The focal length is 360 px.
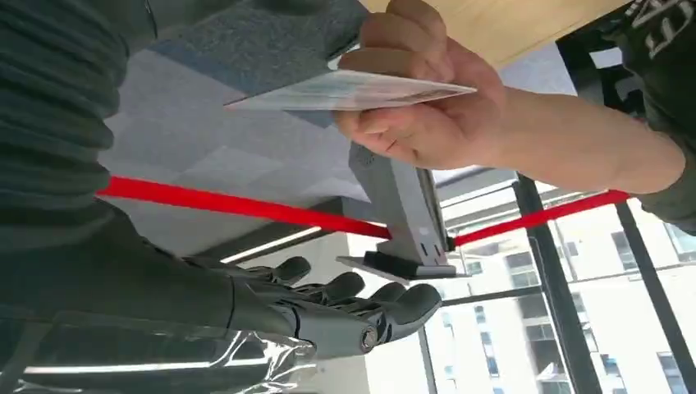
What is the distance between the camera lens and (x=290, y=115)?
74.88 inches

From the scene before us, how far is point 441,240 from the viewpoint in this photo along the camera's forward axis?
1525mm

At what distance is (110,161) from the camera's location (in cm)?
210.4

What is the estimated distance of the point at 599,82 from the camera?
0.82 m

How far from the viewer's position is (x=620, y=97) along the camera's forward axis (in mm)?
999

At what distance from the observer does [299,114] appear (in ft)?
6.28

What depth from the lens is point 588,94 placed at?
84.2 centimetres
